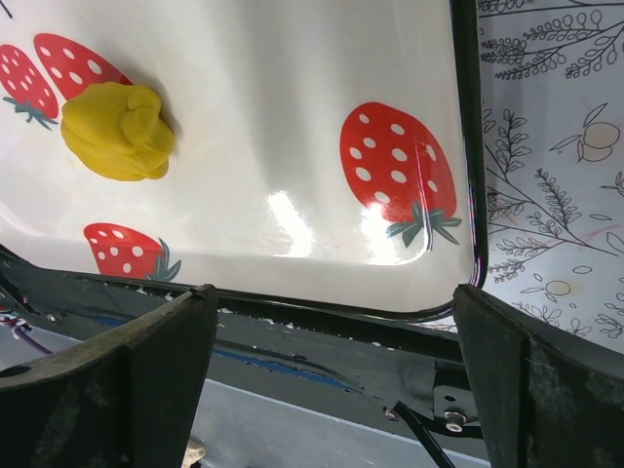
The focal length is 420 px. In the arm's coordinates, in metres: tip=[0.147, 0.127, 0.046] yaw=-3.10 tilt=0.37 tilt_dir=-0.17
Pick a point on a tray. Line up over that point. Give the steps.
Tray: at (306, 207)
Spot straight below the gripper: (371, 215)
Gap right in the image ≈ -0.030 m
Gap up in the image ≈ -0.005 m
Image right, in the arm's axes = (cos(yaw), sin(yaw)) = (cos(-3.10), sin(-3.10)) = (-0.999, -0.042)
Image up, in the arm's axes = (-sin(yaw), cos(yaw)) = (0.042, -0.999)
Move = gap right * image right + gap up * image up = -0.030 * (-0.999, -0.042) + (-0.005) * (0.042, -0.999) = (0.030, 0.006) m
Goal = tip + move = (0.147, 0.127) + (0.030, 0.006) = (0.177, 0.133) m
Distance to move = sqrt(0.030^2 + 0.006^2) = 0.031 m
Lined up before moving (within 0.02 m)? 0.031 >= 0.02, so no
